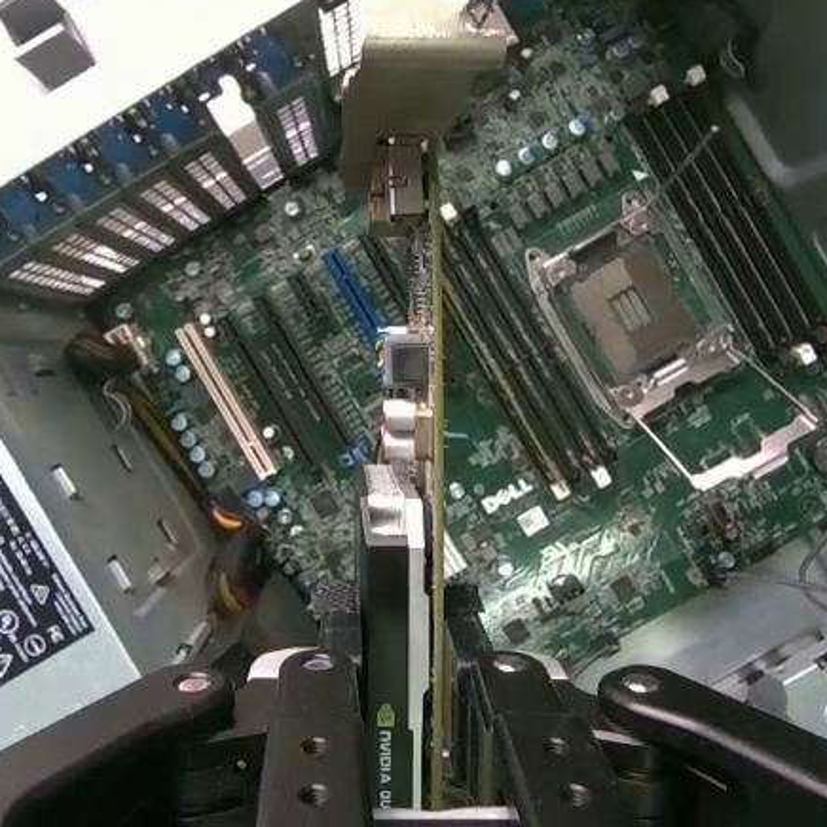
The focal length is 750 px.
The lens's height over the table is 16 inches.
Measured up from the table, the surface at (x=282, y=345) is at 1 inch.
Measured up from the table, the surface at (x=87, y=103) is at 7 inches.
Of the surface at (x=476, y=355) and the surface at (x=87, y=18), the surface at (x=87, y=18) is lower.
